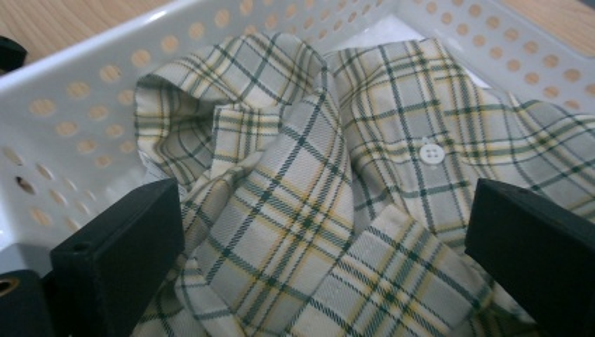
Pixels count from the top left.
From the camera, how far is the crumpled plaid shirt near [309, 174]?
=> 10.7 cm
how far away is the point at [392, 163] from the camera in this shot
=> 12.9 cm
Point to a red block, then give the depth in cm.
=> not in the image
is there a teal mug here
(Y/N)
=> N
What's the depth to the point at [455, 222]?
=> 11.7 cm
